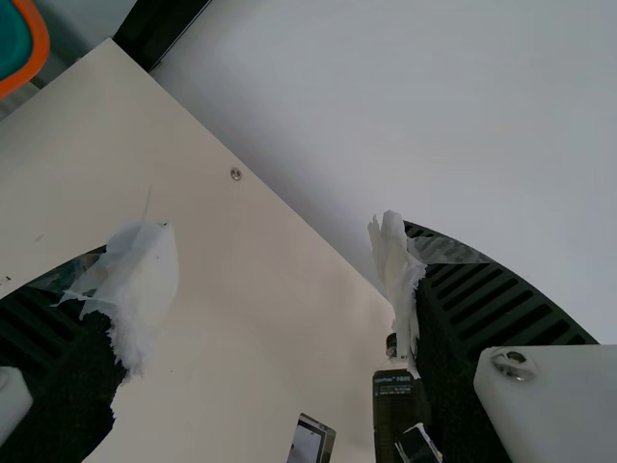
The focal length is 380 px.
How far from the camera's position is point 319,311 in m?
0.433

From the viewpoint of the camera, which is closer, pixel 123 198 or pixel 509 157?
pixel 123 198

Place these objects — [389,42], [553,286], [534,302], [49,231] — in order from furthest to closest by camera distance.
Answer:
[553,286]
[389,42]
[49,231]
[534,302]

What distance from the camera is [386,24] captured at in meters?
0.307

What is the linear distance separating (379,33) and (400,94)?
0.196ft

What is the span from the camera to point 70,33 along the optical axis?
1.207 ft

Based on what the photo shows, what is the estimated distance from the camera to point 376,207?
0.473 meters

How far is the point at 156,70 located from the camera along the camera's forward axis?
378 millimetres

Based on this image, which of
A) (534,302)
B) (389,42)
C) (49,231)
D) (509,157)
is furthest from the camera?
(509,157)

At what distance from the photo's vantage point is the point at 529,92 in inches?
12.81

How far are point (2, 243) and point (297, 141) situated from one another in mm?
281

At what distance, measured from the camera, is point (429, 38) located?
1.011 ft

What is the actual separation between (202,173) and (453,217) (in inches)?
11.60

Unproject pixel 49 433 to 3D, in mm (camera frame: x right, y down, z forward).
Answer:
(-47, 38, 68)

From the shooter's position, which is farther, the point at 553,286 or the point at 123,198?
the point at 553,286

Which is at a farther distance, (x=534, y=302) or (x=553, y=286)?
(x=553, y=286)

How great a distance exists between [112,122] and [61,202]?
0.081 meters

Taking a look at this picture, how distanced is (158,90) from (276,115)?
0.393 feet

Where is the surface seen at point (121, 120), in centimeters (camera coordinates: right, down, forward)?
(-15.7, -8.9, 31.5)

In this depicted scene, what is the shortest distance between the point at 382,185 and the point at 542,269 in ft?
0.784

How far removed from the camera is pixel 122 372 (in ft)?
0.308

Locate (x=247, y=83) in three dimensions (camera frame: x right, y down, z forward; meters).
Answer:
(-0.063, -0.145, 0.384)

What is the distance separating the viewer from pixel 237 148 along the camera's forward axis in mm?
438
